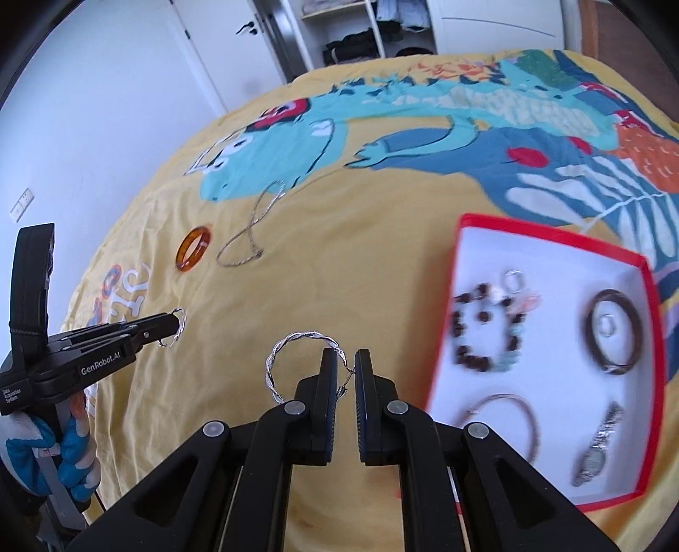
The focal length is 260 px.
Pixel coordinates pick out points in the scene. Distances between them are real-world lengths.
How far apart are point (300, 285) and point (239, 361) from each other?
9.4 cm

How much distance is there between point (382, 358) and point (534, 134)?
1.334ft

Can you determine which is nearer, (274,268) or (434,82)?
(274,268)

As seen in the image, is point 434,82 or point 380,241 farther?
point 434,82

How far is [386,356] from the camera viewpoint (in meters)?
0.188

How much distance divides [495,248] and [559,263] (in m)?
0.067

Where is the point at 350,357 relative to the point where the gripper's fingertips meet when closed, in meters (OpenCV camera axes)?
(0.003, 0.015, 0.067)

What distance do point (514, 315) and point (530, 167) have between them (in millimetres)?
217

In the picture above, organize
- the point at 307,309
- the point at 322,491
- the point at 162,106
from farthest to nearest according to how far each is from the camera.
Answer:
the point at 162,106, the point at 307,309, the point at 322,491

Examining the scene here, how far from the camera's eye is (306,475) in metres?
0.155

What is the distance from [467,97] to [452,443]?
572mm

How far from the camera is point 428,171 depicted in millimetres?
277

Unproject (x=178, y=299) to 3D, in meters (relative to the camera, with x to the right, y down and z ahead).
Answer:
(-0.223, 0.012, 0.298)

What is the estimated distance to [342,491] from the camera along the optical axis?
142 mm

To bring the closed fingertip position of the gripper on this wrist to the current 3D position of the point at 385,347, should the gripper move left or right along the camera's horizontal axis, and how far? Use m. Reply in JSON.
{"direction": "right", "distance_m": 0.029}

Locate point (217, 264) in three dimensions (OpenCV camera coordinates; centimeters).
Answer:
(-16.1, -3.2, 30.1)

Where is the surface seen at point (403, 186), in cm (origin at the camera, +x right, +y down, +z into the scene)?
(6.6, -11.6, 27.3)

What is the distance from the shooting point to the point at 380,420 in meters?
0.076

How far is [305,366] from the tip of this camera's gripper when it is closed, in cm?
8.4

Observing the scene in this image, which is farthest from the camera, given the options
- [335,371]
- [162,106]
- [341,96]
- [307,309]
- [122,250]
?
[162,106]

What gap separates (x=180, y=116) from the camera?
55.72 inches

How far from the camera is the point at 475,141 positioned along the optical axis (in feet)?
0.963

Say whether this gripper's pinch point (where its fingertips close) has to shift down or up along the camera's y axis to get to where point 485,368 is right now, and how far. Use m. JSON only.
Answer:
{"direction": "down", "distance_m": 0.019}

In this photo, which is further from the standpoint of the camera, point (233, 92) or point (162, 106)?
point (233, 92)

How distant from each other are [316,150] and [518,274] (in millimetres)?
351

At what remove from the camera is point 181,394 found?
0.718 feet

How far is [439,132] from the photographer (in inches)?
12.71
